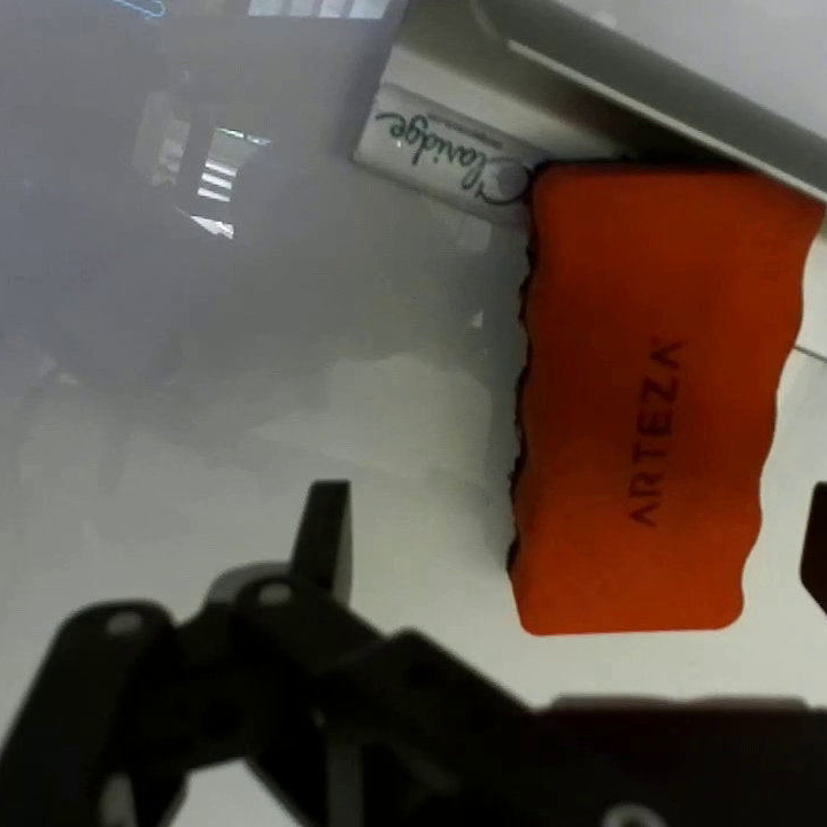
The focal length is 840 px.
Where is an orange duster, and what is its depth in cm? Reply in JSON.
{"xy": [663, 288], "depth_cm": 16.8}
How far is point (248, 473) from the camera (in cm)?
21.2
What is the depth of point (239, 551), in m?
0.222
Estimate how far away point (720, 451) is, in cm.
18.4
